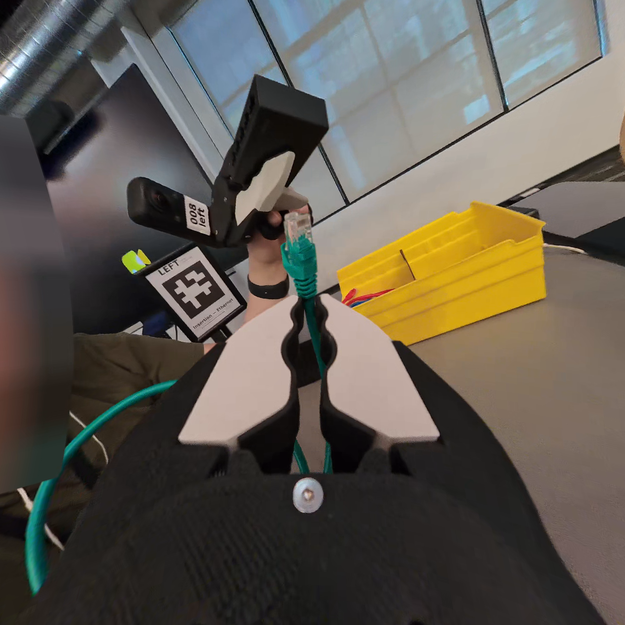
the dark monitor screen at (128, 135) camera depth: 1.28 metres
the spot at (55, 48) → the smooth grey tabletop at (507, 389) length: 3.11 metres
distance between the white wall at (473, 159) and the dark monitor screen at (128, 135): 2.72 metres
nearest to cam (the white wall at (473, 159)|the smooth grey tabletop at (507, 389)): the smooth grey tabletop
